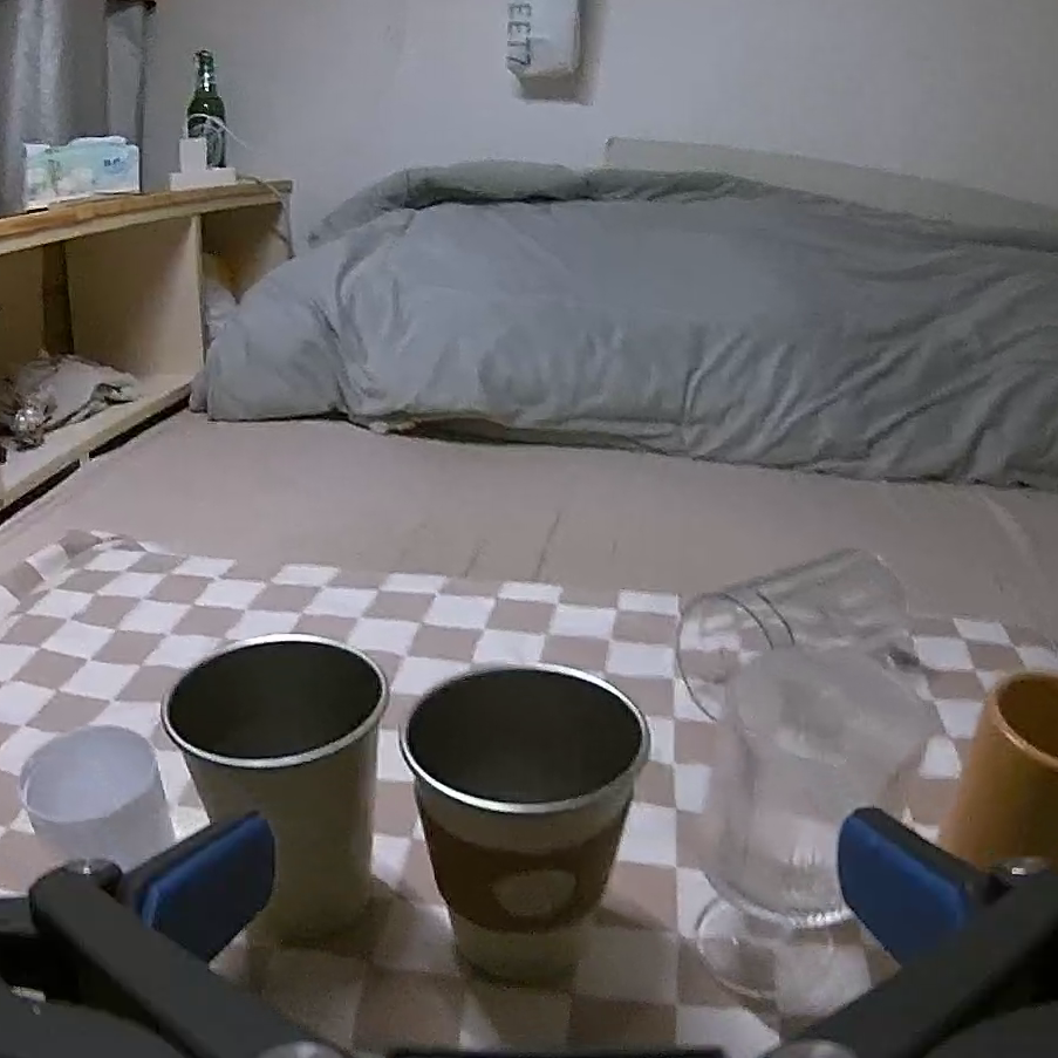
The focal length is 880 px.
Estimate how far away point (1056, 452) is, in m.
1.08
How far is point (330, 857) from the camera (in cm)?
31.1
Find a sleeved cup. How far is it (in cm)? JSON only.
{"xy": [525, 819], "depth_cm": 26.8}
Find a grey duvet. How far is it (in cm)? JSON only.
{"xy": [780, 350], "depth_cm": 111.2}
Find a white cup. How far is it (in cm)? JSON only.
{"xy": [97, 796], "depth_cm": 35.6}
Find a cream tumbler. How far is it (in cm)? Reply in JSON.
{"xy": [279, 784], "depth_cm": 27.7}
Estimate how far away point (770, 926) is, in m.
0.35
